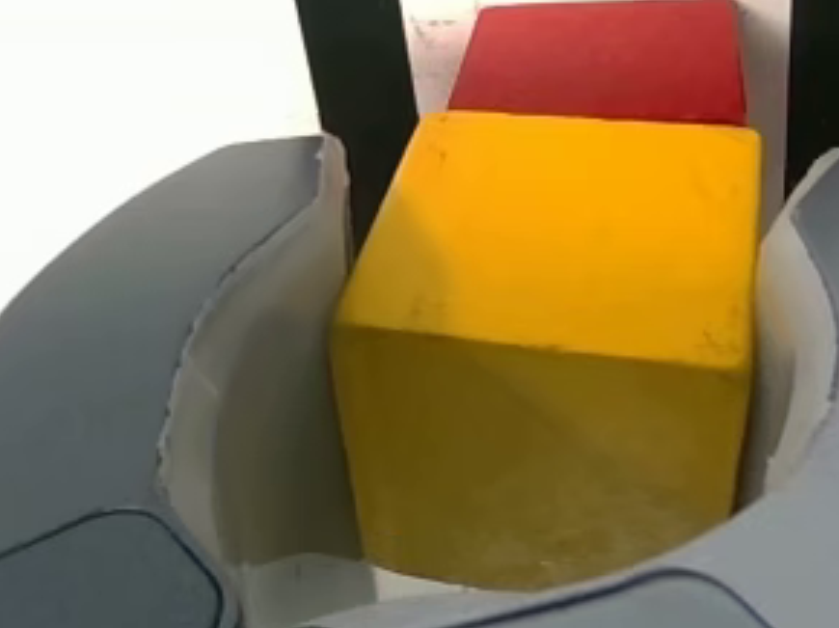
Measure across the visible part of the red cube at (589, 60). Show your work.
Real span ≈ 3.9 cm
Edge pixels: (464, 60), (739, 60)
Span in the image = 739 − 464 = 275 px
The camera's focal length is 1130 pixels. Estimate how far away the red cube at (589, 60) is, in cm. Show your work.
Depth = focal length × real span / span in the image = 1130 × 3.9 / 275 = 16.0 cm
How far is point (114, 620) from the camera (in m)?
0.069
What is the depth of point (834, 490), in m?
0.068
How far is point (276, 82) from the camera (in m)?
0.202
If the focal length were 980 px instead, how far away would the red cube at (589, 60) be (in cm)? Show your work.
Depth = focal length × real span / span in the image = 980 × 3.9 / 275 = 13.9 cm
